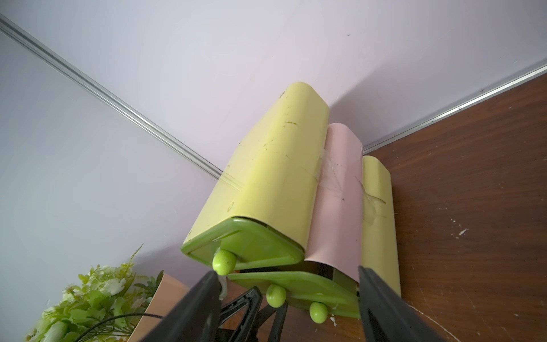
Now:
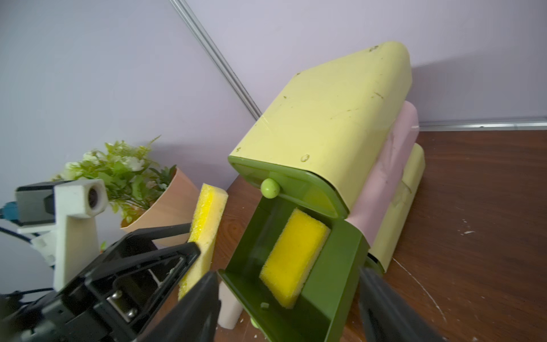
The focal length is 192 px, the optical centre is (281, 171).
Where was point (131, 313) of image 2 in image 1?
moved
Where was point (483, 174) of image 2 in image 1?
[451, 164]
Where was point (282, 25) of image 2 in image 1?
[226, 108]
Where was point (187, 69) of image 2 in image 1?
[162, 171]
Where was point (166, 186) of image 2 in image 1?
[151, 299]
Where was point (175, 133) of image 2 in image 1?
[159, 234]
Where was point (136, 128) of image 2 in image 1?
[117, 243]
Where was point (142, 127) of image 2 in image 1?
[123, 241]
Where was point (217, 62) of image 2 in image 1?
[188, 156]
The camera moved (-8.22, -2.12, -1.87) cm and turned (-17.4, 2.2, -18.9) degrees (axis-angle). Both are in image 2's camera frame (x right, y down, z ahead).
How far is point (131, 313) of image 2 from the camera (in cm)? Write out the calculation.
Same point in image 1: it moved, so can't triangulate
Depth ≈ 16.5 cm
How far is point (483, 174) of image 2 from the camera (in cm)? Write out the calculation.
Same point in image 1: (451, 164)
Lens distortion: small
Corrected for the turn = (451, 164) rotated by (17.4, -2.2, 18.9) degrees = (443, 161)
Disparity in x = 443 - 483 = -40 px
Pixels from centre = 443 - 281 = 162 px
Depth = (focal length × move right - pixels from centre × move ahead) / disparity = (192 × (-8.22) - 162 × (-1.87)) / (-40) = (-1578.24 - (-302.94)) / (-40) = -1275.3 / (-40) = 31.9 cm
